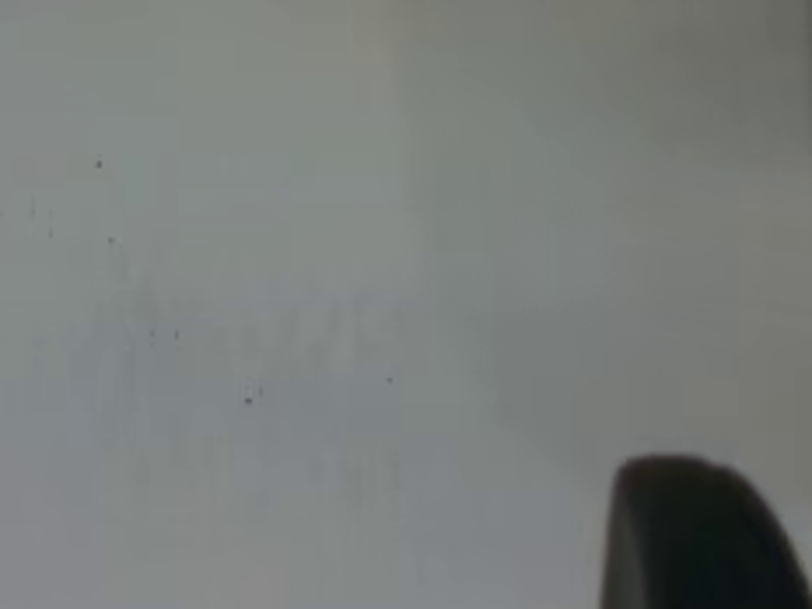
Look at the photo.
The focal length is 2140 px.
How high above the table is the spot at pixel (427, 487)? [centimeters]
0.0

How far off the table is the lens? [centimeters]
45.6

